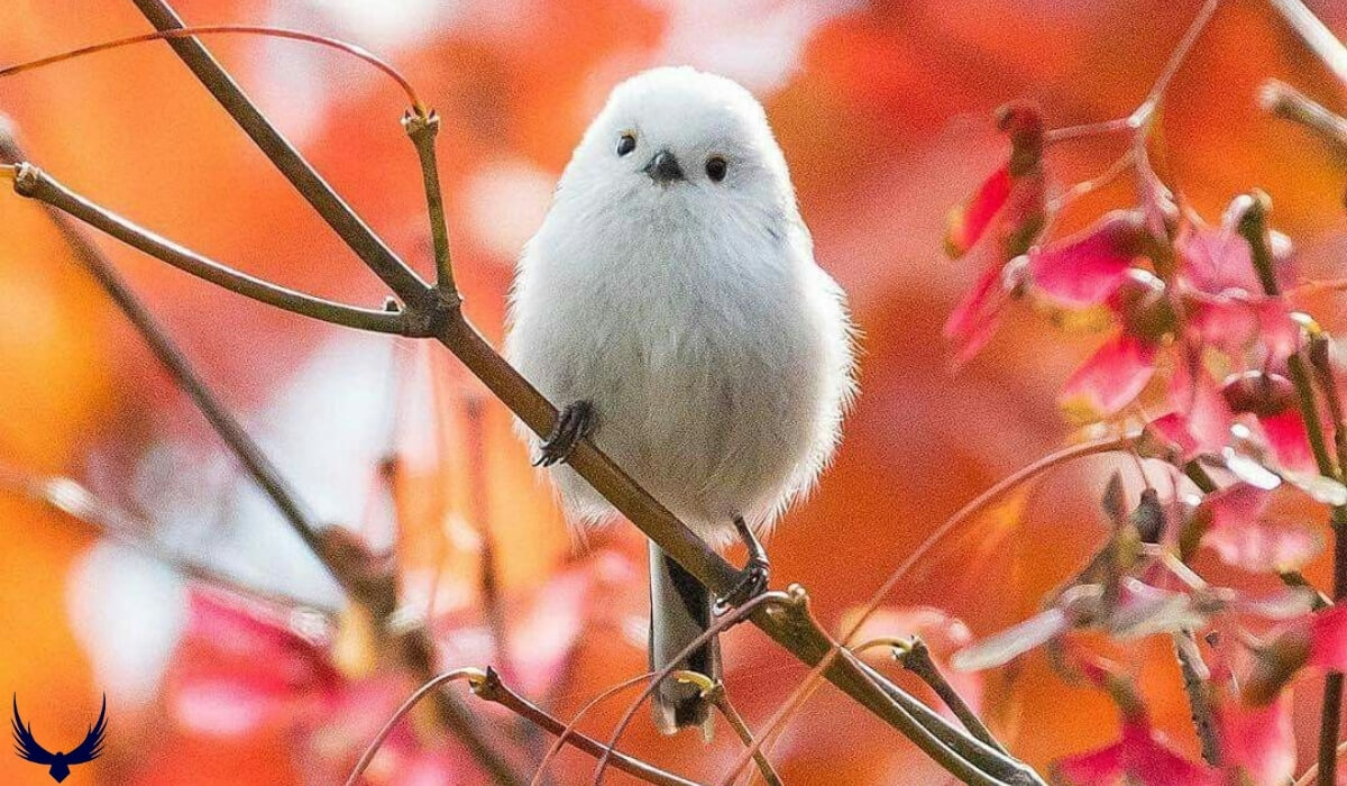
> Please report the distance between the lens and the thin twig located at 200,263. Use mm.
The camera is separated from the thin twig located at 200,263 by 339 mm.
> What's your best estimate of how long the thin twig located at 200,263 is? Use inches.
The span of the thin twig located at 200,263 along its longest direction is 2.4 in.
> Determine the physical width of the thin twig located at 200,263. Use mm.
The real-world width of the thin twig located at 200,263 is close to 3 mm.
